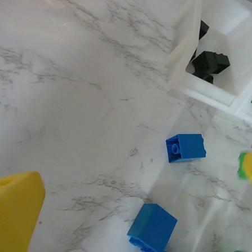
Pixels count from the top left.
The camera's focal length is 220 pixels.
The white translucent tray at x=243, y=44 sits 36.7 cm from the camera.
In the left-right direction, the white translucent tray at x=243, y=44 is displaced from the claw by 14.6 cm right.
